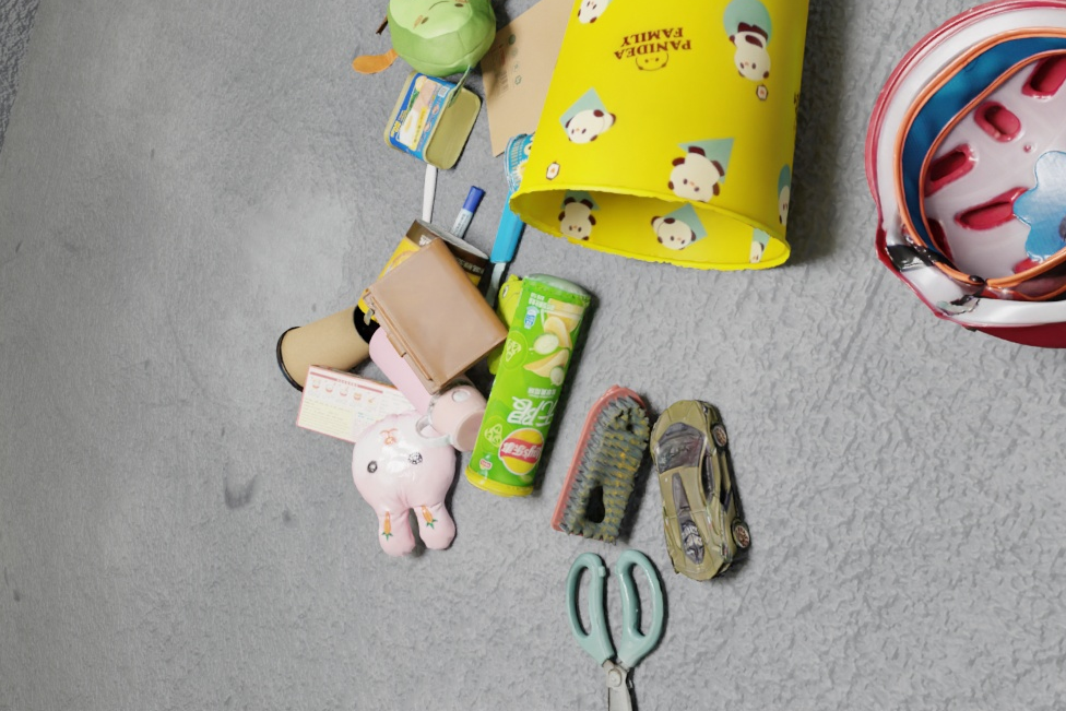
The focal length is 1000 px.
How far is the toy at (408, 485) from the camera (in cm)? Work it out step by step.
Edges: (404, 412), (404, 555)
True size across the view ≈ 15.9 cm
Size in pixels = 555 - 412 = 143 px
Depth = focal length · true size / size in pixels = 1000 · 15.9 / 143 = 111.2 cm
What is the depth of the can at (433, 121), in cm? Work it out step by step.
Edges: (449, 81), (415, 158)
True size across the view ≈ 9.9 cm
Size in pixels = √((449 - 415)² + (158 - 81)²) = 84 px
Depth = focal length · true size / size in pixels = 1000 · 9.9 / 84 = 117.9 cm
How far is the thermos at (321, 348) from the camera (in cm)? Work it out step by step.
Edges: (278, 365), (378, 324)
True size across the view ≈ 13.5 cm
Size in pixels = √((378 - 278)² + (365 - 324)²) = 108 px
Depth = focal length · true size / size in pixels = 1000 · 13.5 / 108 = 125.0 cm
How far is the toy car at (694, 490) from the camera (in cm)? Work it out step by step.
Edges: (677, 401), (716, 577)
True size across the view ≈ 15.6 cm
Size in pixels = √((716 - 677)² + (577 - 401)²) = 180 px
Depth = focal length · true size / size in pixels = 1000 · 15.6 / 180 = 86.7 cm
